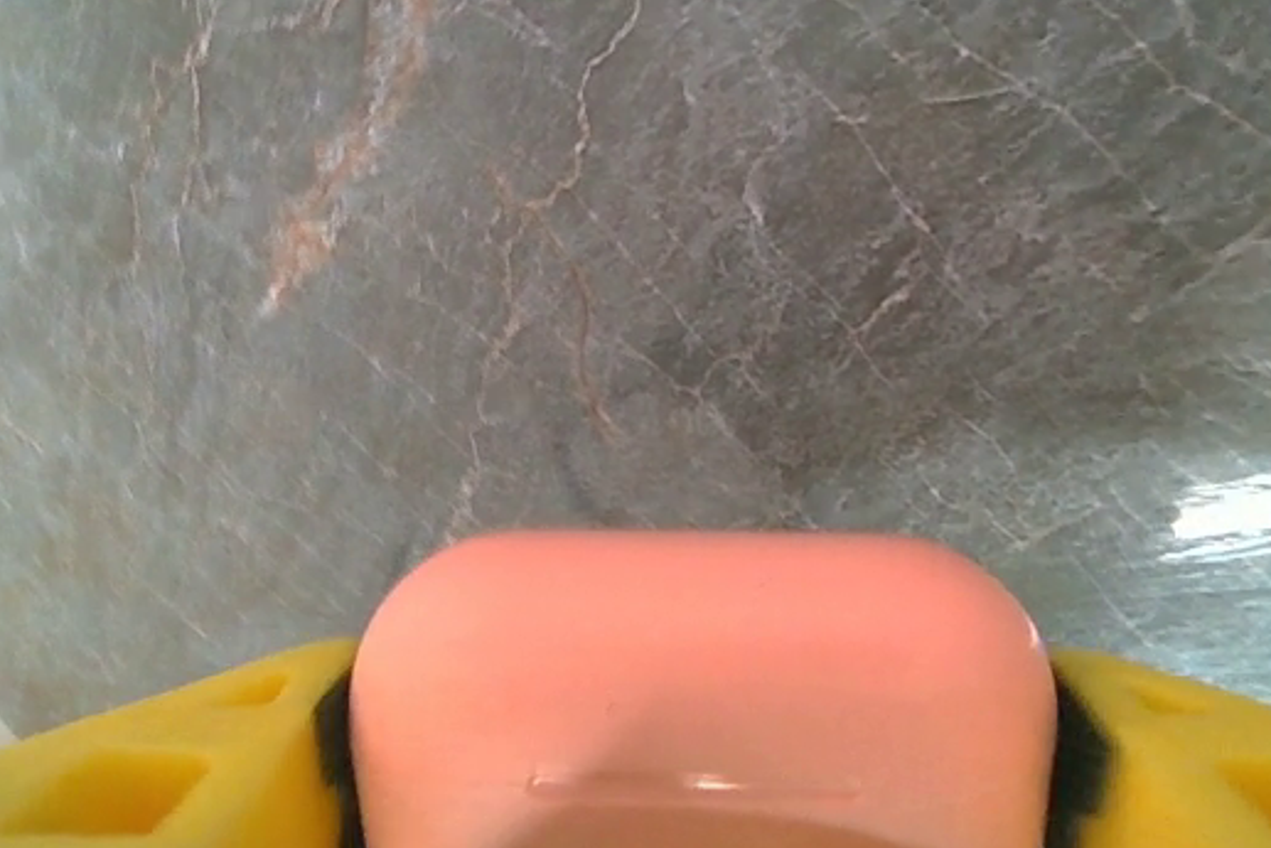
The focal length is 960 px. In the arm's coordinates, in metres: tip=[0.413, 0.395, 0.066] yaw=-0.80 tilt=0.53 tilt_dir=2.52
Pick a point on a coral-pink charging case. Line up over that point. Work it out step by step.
Coral-pink charging case: pixel (618, 733)
Going straight down, the gripper lands at: (876, 458)
Error right in the image ≈ 0.001 m
Error up in the image ≈ 0.017 m (measured in the arm's xy plane; from this camera angle, the point appears below the landing spot)
Image right, in the arm's axes = (cos(yaw), sin(yaw)) = (cos(-0.80), sin(-0.80)) = (0.697, -0.717)
Image up, in the arm's axes = (-sin(yaw), cos(yaw)) = (0.717, 0.697)
Move = error right * image right + error up * image up = 0.001 * (0.697, -0.717) + 0.017 * (0.717, 0.697) = (0.013, 0.011) m
Goal = tip + move = (0.413, 0.395) + (0.013, 0.011) = (0.426, 0.406) m
Length of the move = sqrt(0.013^2 + 0.011^2) = 0.017 m
Lined up before moving (within 0.02 m)? 0.017 < 0.02, so yes
